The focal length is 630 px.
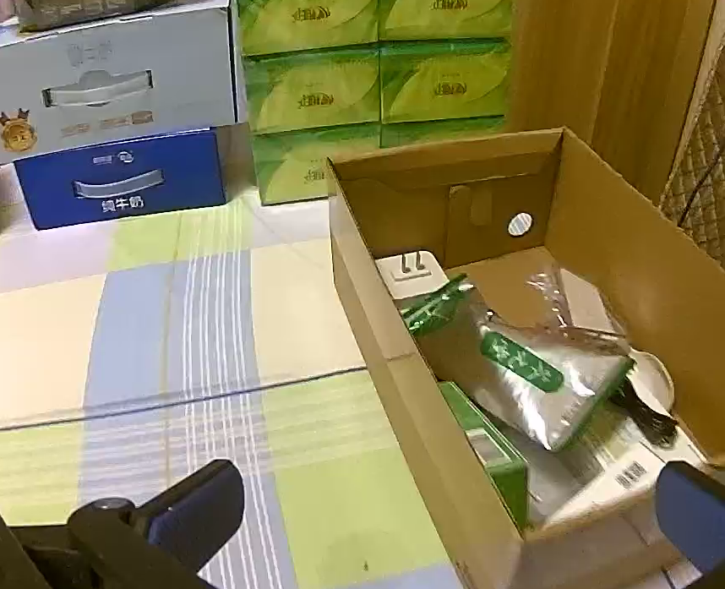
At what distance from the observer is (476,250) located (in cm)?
53.4

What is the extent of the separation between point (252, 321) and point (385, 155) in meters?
0.168

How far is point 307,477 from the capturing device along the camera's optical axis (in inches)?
15.78

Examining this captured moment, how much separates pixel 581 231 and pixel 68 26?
1.586 ft

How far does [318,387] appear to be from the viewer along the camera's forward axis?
458mm

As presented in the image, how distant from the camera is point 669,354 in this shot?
41.5 cm

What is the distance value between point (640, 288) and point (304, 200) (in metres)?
0.330

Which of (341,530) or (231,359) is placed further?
(231,359)

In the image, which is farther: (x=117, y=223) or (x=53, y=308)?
(x=117, y=223)

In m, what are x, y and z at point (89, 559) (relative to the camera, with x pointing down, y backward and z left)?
(0.037, -0.082, 0.041)

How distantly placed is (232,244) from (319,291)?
0.107 m

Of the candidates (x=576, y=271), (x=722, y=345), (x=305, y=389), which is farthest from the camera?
(x=576, y=271)

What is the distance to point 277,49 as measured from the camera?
1.726 ft

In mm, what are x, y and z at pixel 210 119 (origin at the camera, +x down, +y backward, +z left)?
(-160, -570, 144)

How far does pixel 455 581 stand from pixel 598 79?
731mm

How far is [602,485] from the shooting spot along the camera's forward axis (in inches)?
13.61

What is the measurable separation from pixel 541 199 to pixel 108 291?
383 millimetres

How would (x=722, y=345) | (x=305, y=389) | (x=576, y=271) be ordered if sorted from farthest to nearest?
(x=576, y=271) > (x=305, y=389) > (x=722, y=345)

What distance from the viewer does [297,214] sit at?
61.8 cm

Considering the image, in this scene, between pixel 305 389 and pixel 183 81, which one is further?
pixel 183 81

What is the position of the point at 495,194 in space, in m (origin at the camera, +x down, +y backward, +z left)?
(-0.081, -0.504, -0.105)

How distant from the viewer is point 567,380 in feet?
1.187

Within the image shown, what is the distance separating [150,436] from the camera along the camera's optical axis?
426 millimetres
